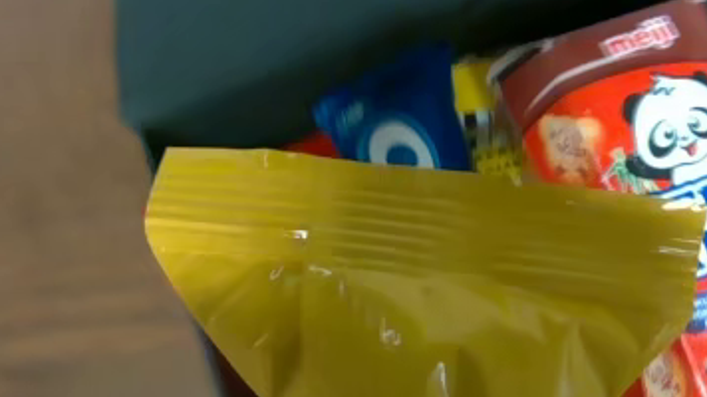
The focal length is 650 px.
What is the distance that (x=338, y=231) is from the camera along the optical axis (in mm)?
83

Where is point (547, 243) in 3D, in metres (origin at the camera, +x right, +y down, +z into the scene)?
(0.024, 0.006, 0.079)

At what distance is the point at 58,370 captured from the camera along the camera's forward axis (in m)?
0.290

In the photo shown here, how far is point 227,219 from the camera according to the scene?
8.7cm

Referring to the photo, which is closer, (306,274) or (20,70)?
(306,274)

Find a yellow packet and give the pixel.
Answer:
[416, 330]

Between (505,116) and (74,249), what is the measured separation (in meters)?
0.202

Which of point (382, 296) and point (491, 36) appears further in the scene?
point (491, 36)

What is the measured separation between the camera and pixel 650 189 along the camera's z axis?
0.584 feet

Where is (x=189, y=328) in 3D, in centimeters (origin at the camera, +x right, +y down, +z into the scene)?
(-7.1, 5.7, 28.6)

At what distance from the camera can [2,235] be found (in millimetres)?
304

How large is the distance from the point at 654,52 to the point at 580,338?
137mm

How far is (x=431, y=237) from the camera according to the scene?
0.265 ft

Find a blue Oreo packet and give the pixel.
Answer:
[396,112]

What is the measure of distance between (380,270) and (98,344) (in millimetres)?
245

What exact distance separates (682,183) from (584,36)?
0.170 ft

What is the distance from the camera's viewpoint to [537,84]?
0.632 ft

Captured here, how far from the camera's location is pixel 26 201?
0.305 meters

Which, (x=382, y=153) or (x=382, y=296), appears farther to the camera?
(x=382, y=153)
